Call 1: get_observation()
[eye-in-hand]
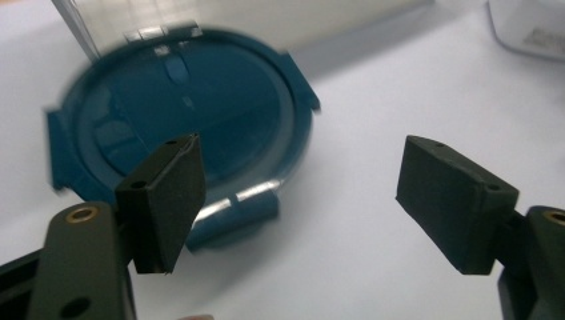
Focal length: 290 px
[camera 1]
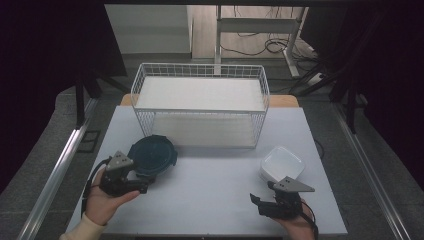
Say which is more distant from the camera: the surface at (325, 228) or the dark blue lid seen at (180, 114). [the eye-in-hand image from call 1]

The surface at (325, 228).

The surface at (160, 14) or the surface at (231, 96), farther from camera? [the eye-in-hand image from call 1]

The surface at (160, 14).

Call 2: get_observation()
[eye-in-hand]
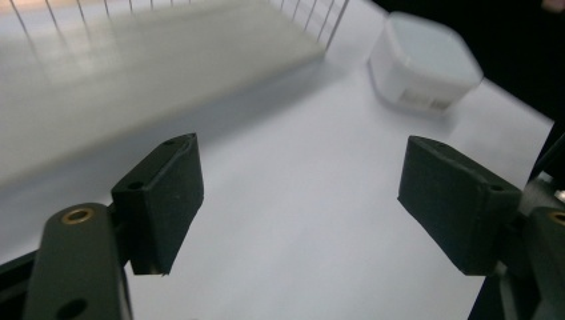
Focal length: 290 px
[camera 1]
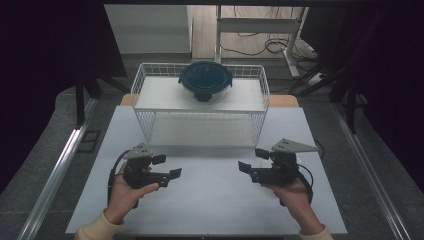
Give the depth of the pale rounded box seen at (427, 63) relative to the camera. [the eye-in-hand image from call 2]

323mm.

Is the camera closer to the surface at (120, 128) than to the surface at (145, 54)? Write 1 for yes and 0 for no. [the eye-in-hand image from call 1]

1

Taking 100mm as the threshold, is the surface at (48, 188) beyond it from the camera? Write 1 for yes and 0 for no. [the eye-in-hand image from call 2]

1

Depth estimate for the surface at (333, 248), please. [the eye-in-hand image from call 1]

200mm.

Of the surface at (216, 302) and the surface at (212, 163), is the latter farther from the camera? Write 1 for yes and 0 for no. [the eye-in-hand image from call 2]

1

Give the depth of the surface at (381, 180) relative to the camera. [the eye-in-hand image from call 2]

292mm.

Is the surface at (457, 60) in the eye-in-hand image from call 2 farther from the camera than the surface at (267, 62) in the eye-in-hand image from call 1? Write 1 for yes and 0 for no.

1

